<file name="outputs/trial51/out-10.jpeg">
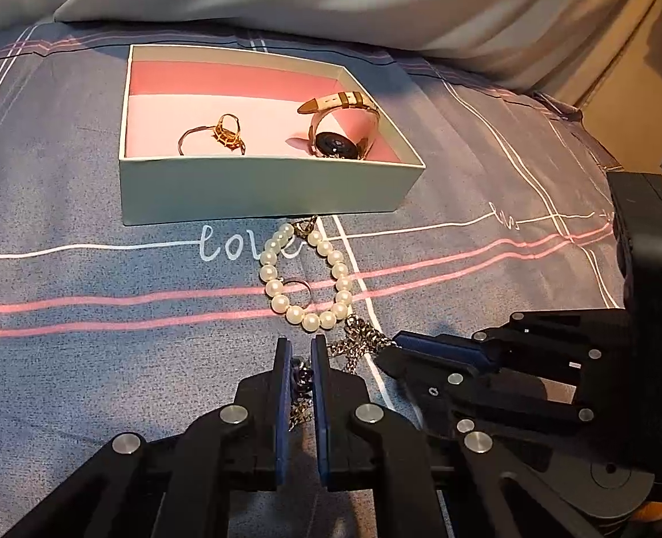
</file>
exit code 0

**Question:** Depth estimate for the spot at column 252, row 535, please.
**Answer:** 10.9cm

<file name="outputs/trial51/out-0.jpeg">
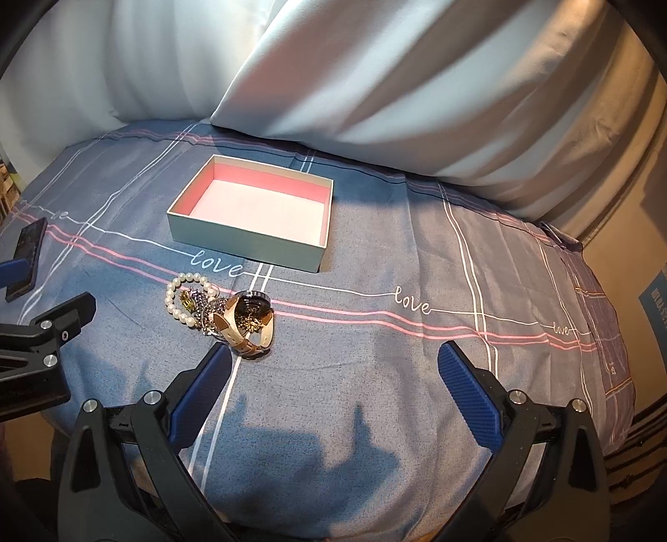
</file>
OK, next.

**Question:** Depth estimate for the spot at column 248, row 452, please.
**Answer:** 16.6cm

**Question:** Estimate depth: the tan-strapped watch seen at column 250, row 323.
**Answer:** 25.3cm

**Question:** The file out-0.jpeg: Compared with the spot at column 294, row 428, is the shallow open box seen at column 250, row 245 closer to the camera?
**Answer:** no

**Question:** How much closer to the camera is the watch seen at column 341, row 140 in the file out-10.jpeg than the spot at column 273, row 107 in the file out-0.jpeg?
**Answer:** 7.7cm

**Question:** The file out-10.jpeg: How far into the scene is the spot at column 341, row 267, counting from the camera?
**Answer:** 21.4cm

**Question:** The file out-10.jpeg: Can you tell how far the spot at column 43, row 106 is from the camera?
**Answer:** 19.9cm

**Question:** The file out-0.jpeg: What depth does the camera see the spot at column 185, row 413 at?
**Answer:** 6.3cm

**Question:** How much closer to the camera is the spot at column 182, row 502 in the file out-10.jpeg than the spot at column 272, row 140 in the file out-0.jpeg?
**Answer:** 44.8cm

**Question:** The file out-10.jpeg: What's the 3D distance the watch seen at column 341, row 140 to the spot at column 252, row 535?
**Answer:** 28.3cm

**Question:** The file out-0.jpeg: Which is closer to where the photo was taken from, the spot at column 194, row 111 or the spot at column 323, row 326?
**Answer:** the spot at column 323, row 326

